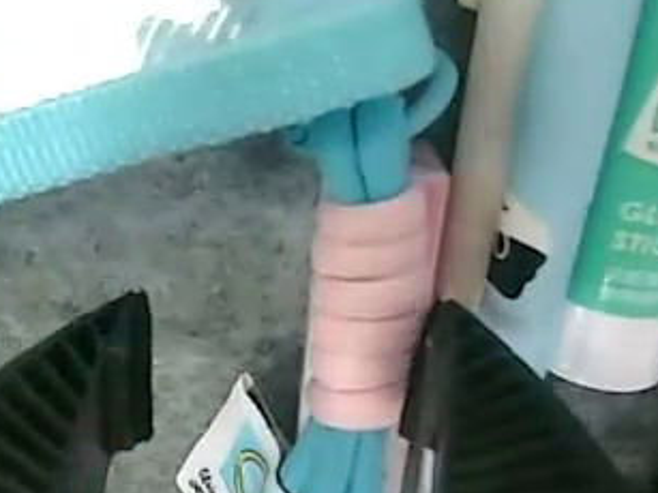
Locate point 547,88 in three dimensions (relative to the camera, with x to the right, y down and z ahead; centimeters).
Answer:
(2.7, -2.0, 12.4)

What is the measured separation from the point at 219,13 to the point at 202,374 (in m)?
0.059

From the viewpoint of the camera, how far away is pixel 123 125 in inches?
4.48

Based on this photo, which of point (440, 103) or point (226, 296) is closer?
point (440, 103)

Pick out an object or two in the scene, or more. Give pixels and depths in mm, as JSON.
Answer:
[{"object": "white pen", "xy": [515, 71], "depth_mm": 128}]

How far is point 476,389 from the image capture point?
11.3 cm

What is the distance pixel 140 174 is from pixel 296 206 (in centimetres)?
2.4

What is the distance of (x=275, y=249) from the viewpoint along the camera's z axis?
147 mm

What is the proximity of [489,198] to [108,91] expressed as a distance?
0.053 m

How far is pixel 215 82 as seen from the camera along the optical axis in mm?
112

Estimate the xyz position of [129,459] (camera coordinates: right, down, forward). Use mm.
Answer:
(-34, 36, 164)

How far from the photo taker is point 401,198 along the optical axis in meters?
0.126

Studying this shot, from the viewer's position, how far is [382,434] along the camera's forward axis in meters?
0.140

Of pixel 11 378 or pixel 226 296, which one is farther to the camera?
pixel 226 296

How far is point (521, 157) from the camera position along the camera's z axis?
0.420ft

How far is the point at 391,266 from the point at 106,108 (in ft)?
0.140

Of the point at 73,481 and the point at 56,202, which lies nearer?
the point at 73,481

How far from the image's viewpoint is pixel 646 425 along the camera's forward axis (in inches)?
6.50
